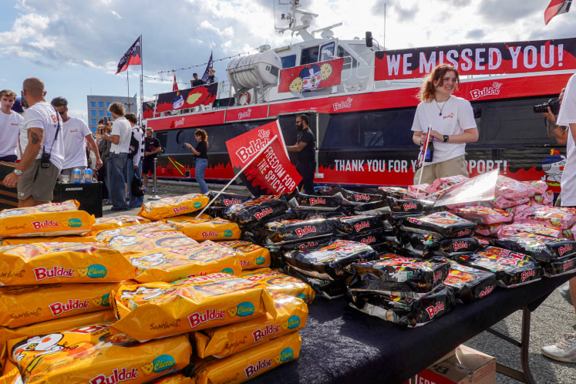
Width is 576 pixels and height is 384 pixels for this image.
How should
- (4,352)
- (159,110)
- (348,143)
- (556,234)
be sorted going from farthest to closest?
(159,110)
(348,143)
(556,234)
(4,352)

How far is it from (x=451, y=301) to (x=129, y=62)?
13.1 meters

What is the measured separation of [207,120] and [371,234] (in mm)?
10317

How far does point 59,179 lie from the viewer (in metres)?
4.85

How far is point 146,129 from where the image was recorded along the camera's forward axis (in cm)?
1128

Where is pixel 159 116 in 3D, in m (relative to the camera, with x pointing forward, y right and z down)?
(14.28, -4.82, -2.82)

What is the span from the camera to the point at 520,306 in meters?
1.62

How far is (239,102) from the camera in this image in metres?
11.9

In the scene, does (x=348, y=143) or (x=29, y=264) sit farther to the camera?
(x=348, y=143)

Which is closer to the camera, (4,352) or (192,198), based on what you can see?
(4,352)

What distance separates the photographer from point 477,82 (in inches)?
259

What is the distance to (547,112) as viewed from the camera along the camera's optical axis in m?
2.83

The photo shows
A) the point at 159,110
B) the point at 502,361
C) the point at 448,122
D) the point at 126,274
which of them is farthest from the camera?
the point at 159,110

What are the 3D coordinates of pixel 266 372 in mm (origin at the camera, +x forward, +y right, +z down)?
(1006, -57, 474)

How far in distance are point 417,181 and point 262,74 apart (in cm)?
827

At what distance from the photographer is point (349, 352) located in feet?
3.55

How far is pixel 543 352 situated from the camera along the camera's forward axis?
248 centimetres

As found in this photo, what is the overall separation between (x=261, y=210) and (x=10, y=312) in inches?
43.9

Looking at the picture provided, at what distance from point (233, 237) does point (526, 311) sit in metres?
1.57

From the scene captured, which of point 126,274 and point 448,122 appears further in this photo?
point 448,122

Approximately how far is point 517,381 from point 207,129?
10554 mm

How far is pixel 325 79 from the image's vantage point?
8828mm

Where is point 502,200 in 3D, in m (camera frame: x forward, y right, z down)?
(2.39, 1.35, 0.05)
